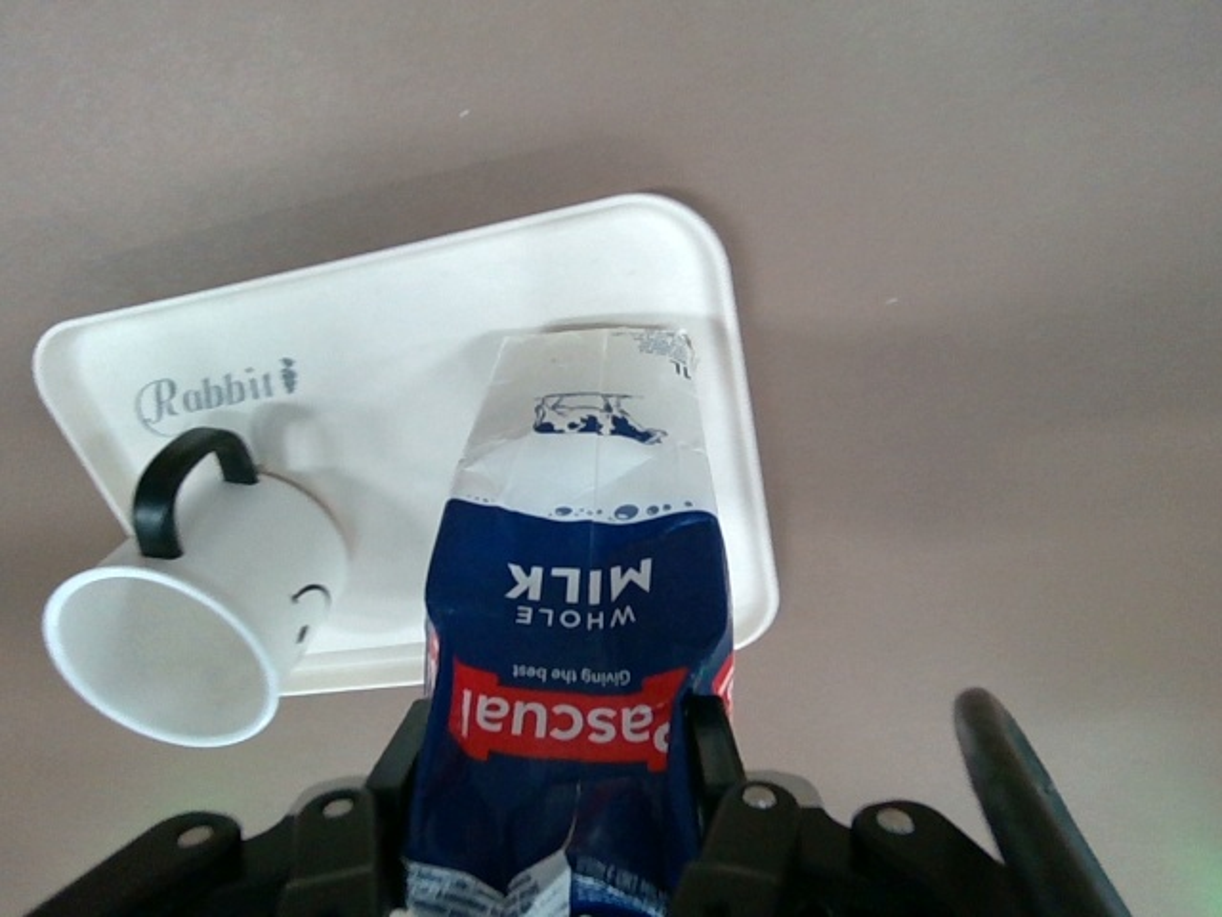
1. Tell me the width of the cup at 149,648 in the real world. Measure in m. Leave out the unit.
0.080
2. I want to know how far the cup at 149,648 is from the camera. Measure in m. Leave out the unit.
0.322
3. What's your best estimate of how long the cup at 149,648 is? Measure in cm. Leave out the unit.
12.2
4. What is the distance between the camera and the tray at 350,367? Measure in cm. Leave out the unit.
31.4
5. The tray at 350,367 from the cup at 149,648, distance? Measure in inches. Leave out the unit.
6.0
